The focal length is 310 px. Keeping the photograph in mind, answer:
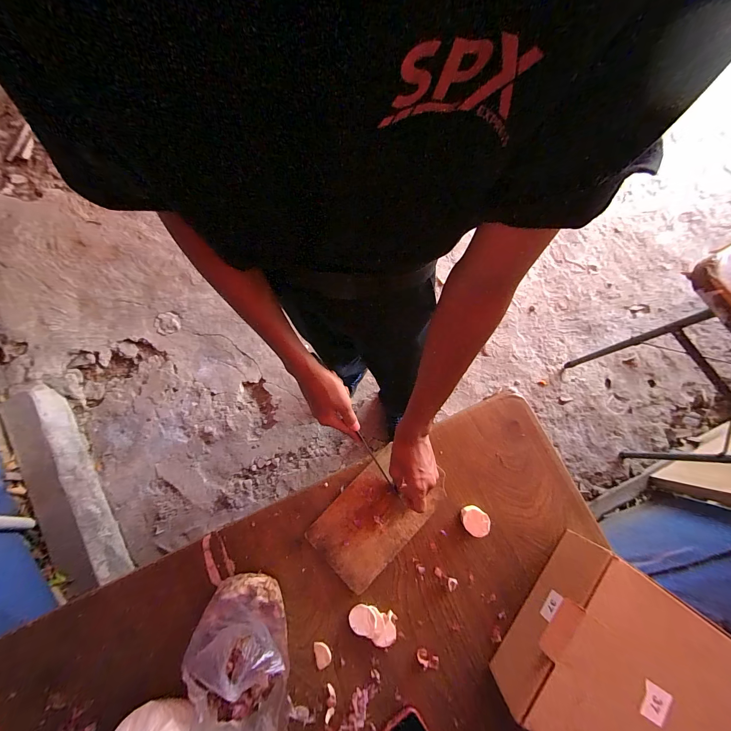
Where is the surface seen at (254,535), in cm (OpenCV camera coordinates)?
(-19.9, 30.4, 56.2)

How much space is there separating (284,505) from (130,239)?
1578 millimetres

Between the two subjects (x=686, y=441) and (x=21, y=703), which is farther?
(x=686, y=441)

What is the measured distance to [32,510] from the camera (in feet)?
3.72

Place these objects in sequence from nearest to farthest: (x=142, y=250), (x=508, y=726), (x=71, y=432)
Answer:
(x=508, y=726) → (x=71, y=432) → (x=142, y=250)

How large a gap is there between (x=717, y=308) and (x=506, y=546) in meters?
0.69

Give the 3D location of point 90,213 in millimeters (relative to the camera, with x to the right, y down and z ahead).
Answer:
(-1296, -716, 1480)

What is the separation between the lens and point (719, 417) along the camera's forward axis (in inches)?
50.48

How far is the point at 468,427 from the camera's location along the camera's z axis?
1.913 feet

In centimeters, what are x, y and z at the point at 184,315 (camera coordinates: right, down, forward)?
(-82.6, -22.6, 142.8)

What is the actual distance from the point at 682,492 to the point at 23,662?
72.89 inches

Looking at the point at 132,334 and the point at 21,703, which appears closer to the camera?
the point at 21,703

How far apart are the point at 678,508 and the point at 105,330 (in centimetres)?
241.0

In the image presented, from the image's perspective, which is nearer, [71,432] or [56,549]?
[56,549]

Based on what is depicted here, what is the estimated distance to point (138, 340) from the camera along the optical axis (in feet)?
4.59

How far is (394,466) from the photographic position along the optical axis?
0.49 meters

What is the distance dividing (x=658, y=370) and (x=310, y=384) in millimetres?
1663

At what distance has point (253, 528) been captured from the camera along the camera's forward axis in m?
0.56

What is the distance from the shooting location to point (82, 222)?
1507mm

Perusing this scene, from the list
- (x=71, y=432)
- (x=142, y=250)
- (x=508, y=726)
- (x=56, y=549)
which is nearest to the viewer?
(x=508, y=726)

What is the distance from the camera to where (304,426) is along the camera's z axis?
1329mm

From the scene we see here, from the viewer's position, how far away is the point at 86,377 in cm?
138.6

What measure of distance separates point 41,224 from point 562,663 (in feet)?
7.76
